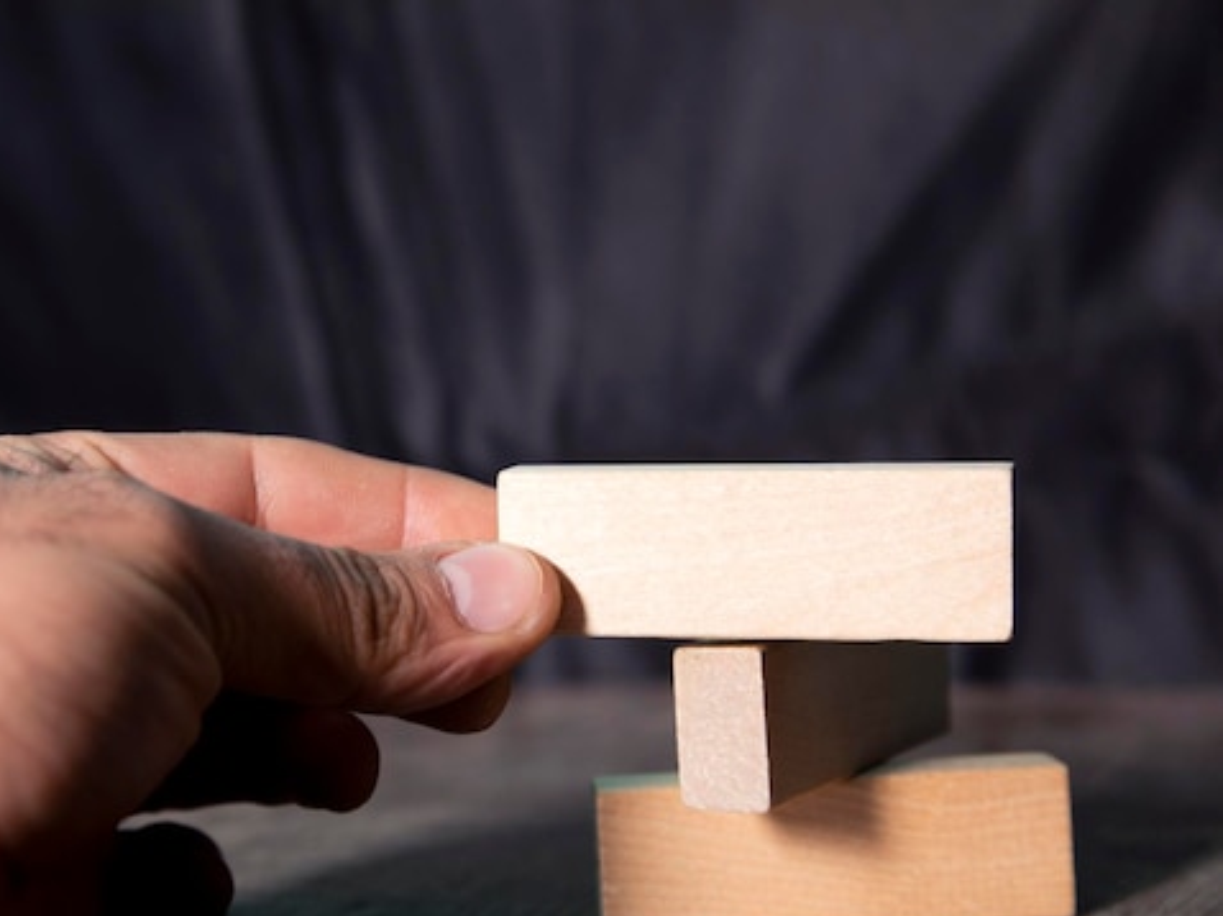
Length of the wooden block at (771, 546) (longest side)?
roughly 7.4 cm

